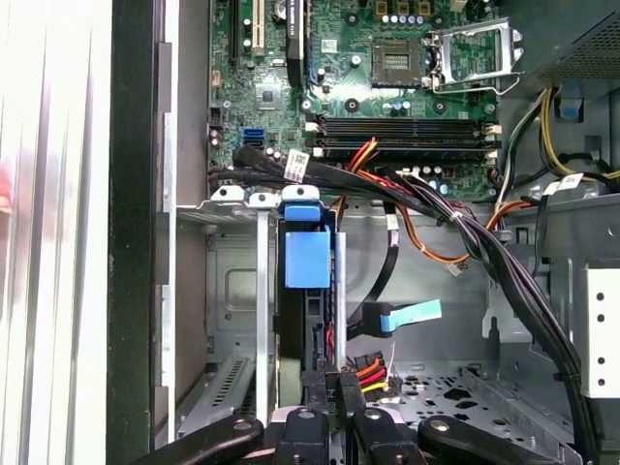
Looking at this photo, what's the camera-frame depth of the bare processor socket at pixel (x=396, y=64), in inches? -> 12.8
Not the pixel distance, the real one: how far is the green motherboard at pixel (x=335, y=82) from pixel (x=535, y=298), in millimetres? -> 223
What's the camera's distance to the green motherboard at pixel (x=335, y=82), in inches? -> 12.8
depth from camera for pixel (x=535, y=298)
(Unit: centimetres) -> 22.9
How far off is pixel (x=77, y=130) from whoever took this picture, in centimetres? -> 33.5
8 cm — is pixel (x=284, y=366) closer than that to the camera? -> No.
